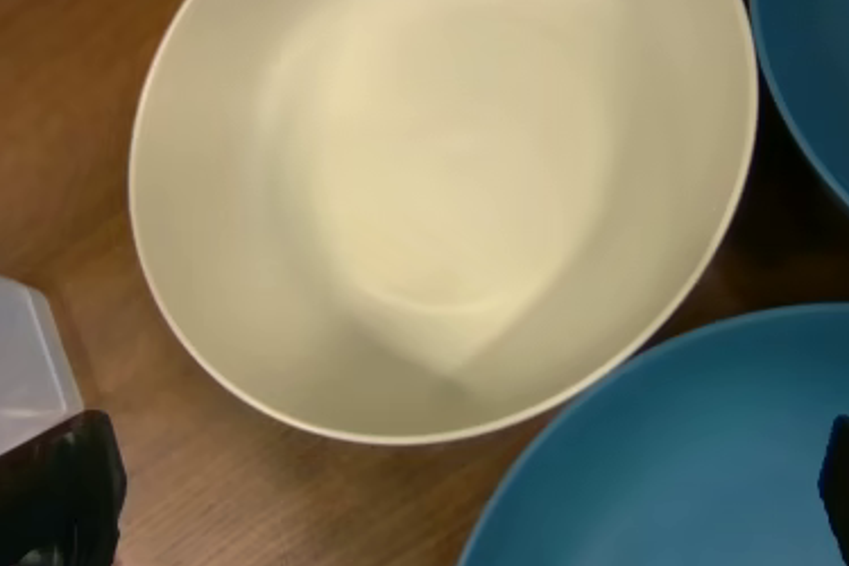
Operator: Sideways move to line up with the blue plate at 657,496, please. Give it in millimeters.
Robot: right: 46mm
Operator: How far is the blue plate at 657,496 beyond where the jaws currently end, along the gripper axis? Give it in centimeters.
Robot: 7.9cm
